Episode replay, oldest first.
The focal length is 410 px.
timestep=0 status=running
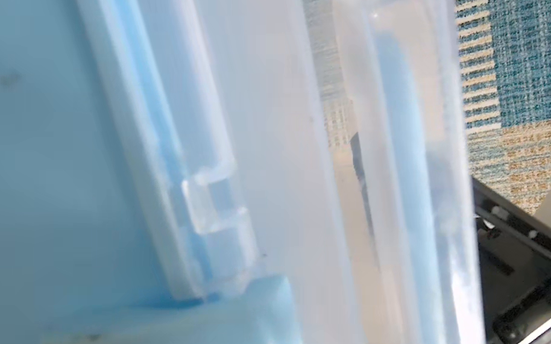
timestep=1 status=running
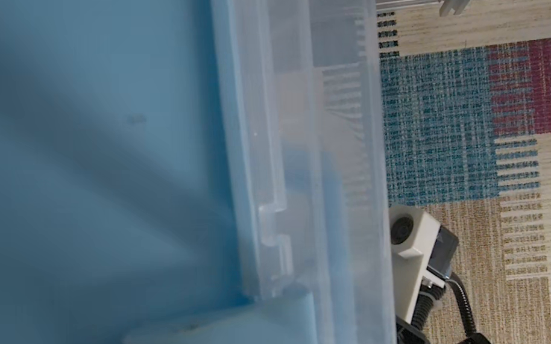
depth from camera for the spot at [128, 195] 9.7 centimetres
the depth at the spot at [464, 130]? 61.4 centimetres
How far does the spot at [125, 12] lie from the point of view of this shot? 10.1 centimetres
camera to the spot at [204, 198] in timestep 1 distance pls 10.2 centimetres
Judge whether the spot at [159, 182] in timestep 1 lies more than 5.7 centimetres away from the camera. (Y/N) Y
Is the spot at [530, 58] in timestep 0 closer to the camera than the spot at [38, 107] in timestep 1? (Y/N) N
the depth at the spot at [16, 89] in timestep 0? 7.9 centimetres
